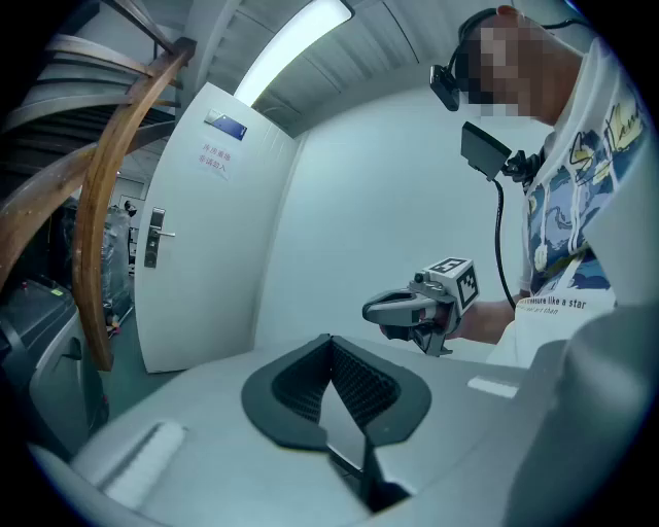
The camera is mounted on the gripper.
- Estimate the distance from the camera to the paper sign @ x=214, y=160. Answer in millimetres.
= 739
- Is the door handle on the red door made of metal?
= The door is white, not red.
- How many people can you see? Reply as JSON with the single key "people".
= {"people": 1}
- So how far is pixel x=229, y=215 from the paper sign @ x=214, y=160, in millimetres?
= 376
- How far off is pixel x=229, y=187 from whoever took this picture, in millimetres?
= 867
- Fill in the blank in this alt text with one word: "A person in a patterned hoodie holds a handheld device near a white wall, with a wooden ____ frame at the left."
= bunk
